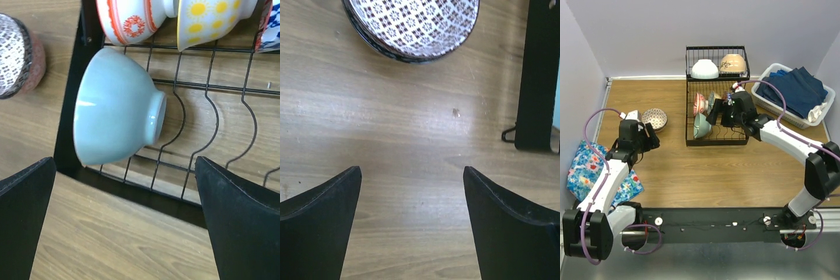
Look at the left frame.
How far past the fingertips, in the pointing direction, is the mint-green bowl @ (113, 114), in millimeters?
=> 59 millimeters
